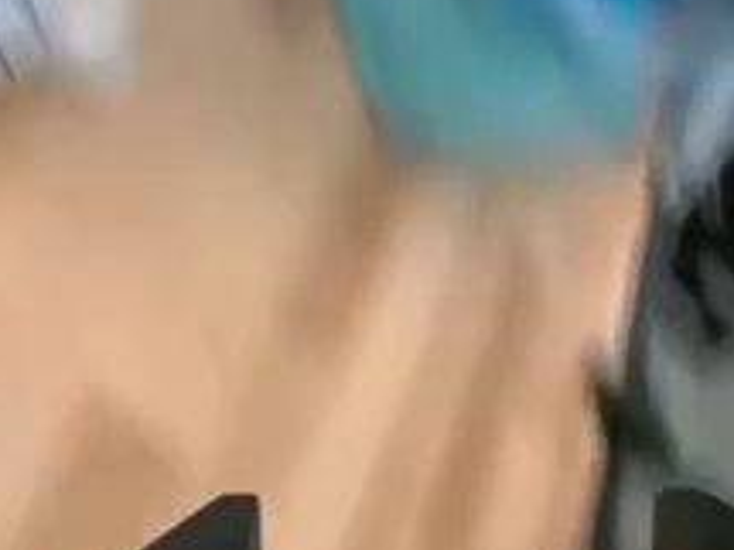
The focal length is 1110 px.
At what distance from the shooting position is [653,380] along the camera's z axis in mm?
605

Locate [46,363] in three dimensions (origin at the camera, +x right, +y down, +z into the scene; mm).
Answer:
(-118, 33, 406)

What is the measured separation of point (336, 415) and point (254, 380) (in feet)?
0.13

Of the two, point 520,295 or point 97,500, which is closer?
point 97,500

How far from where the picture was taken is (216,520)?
0.10 m

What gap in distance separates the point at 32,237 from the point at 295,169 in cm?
13.9

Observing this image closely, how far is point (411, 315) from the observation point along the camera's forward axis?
0.52 meters

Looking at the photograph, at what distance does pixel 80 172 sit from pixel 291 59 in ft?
0.47

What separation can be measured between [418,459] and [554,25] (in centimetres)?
19.8

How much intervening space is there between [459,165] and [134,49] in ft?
0.60

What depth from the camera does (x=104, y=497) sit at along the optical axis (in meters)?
0.39

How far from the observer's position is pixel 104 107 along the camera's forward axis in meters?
0.47

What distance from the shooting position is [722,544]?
3.54 inches

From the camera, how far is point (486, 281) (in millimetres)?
563

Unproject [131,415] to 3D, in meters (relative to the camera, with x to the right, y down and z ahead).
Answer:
(-0.089, 0.053, 0.416)

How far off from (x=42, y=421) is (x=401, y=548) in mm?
158

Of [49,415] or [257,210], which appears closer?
[49,415]

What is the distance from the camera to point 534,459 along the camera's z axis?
52.6cm

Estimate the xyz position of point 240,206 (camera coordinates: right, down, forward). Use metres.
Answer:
(-0.056, -0.029, 0.493)

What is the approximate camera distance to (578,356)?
0.58 meters

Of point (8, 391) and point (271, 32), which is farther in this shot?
point (271, 32)
